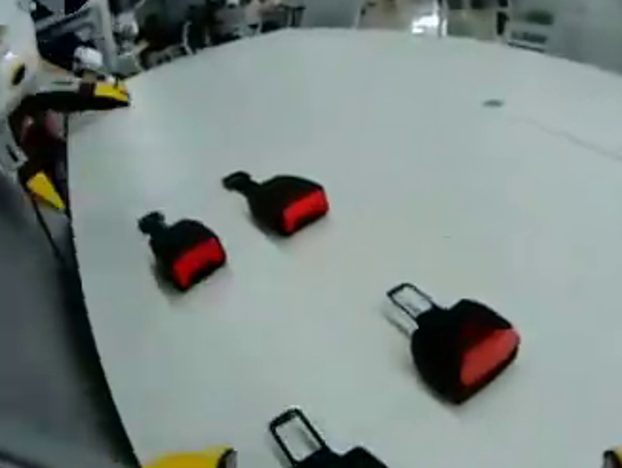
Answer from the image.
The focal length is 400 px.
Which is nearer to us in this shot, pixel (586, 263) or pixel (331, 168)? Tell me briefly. The closer one is pixel (586, 263).
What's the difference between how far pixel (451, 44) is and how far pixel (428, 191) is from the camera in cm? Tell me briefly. By about 63 centimetres.
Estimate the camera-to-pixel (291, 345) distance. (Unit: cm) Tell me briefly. 25 centimetres.
